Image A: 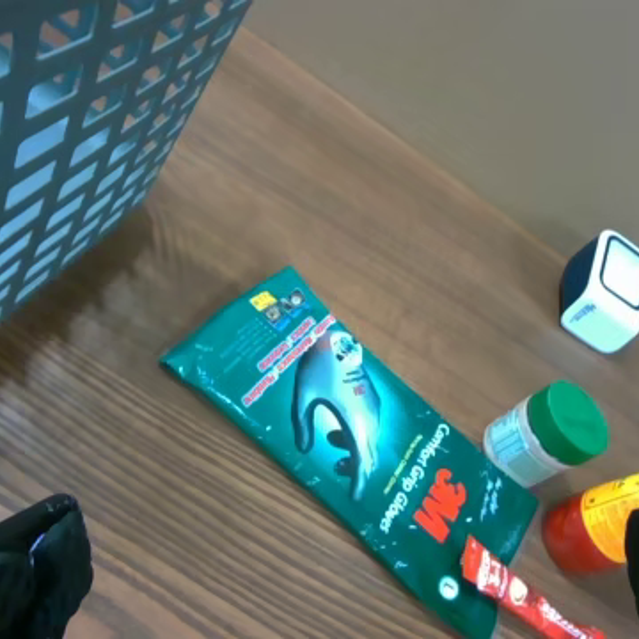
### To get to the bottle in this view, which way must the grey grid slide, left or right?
Right

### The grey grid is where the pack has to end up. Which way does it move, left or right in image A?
Left

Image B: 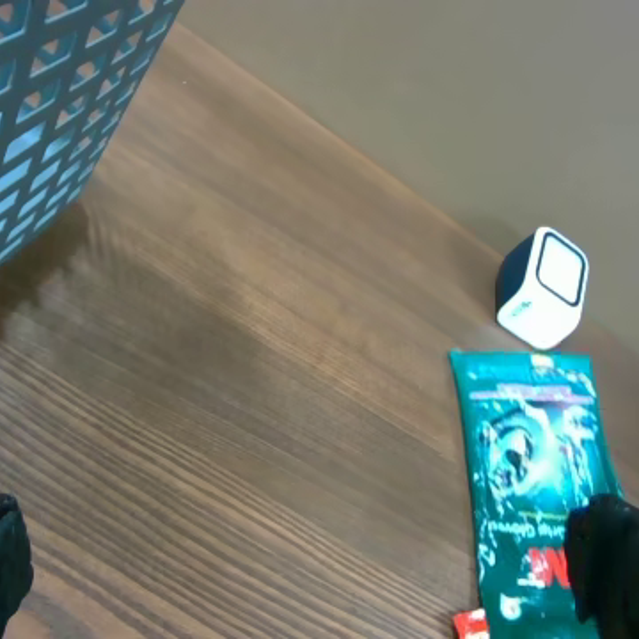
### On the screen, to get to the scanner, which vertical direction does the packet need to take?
Up

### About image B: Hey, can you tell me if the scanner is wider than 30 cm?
No

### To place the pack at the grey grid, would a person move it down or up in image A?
Up

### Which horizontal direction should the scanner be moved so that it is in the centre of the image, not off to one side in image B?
Left

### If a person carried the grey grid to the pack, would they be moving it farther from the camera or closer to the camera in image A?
Farther

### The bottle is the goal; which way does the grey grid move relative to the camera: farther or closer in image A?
Farther

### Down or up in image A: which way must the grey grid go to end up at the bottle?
Down

